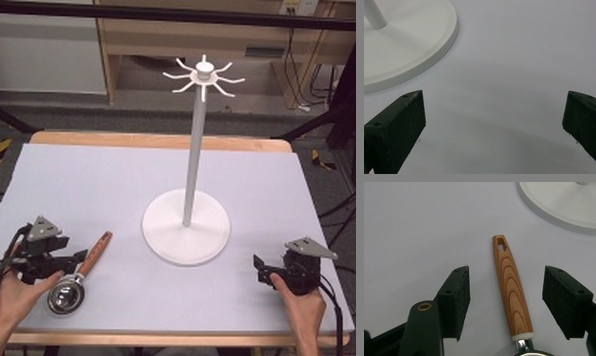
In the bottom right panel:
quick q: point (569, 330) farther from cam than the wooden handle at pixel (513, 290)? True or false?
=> False.
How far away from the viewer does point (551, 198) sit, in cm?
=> Approximately 23.4 cm.
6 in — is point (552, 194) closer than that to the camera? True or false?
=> False.
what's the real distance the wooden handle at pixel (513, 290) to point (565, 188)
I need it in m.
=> Around 0.210 m.
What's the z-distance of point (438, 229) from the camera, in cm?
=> The camera is 21.5 cm from point (438, 229).
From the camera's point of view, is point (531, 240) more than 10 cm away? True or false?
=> True.
